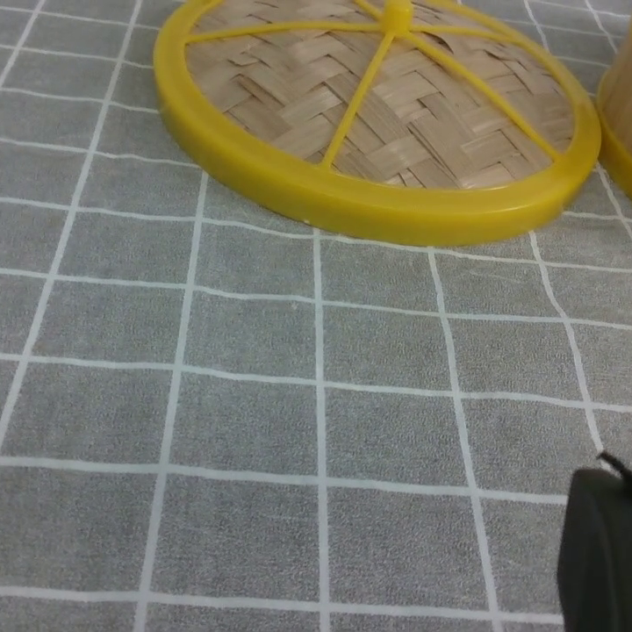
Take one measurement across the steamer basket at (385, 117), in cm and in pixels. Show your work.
Physical span ≈ 20.5 cm
Edge pixels: (166, 122), (598, 122)
Span in the image = 598 − 166 = 432 px
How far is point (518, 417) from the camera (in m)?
0.266
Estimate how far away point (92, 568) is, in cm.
20.6
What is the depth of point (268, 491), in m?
0.230
